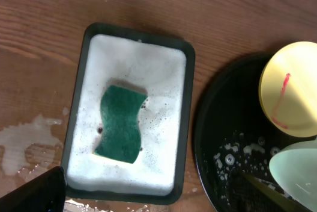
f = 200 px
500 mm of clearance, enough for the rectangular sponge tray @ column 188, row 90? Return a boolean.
true

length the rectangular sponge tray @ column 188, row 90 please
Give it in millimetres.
283

